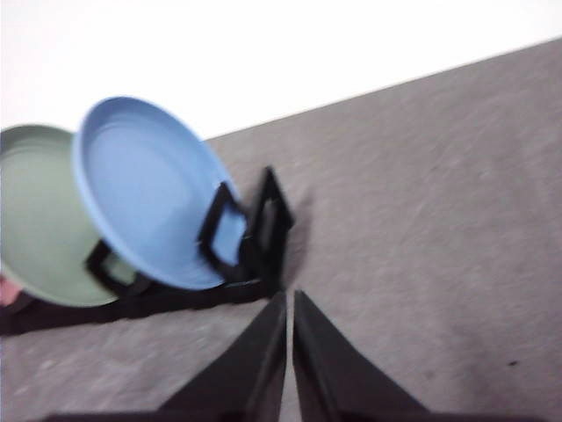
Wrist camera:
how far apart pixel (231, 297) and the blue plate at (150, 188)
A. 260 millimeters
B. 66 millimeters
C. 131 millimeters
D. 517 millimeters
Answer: C. 131 millimeters
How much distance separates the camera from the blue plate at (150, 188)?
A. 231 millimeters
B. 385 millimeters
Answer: B. 385 millimeters
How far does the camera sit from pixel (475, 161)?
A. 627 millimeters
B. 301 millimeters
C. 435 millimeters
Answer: C. 435 millimeters
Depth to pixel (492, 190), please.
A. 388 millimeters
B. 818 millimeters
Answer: A. 388 millimeters
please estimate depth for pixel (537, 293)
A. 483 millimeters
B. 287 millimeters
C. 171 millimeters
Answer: B. 287 millimeters
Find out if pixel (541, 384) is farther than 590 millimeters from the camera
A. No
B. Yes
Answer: A. No
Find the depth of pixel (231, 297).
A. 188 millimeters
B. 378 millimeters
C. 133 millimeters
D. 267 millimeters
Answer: B. 378 millimeters
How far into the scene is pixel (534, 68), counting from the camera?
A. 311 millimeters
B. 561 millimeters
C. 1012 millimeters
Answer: B. 561 millimeters
